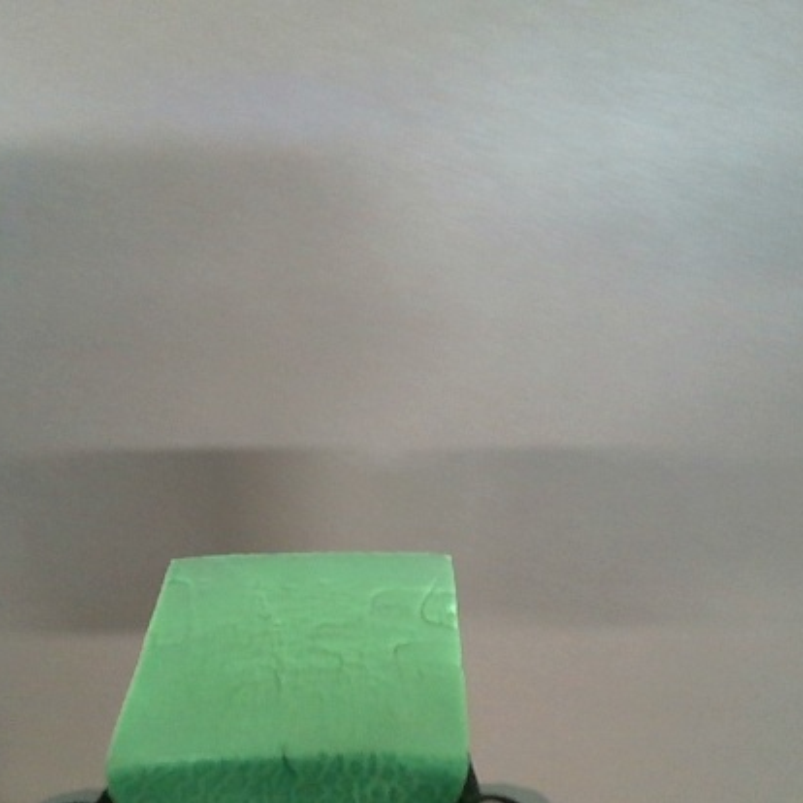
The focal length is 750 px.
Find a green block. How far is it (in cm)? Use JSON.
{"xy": [288, 751], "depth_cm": 11.3}
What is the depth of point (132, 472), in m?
0.254
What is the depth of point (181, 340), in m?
0.238
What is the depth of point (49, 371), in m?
0.241
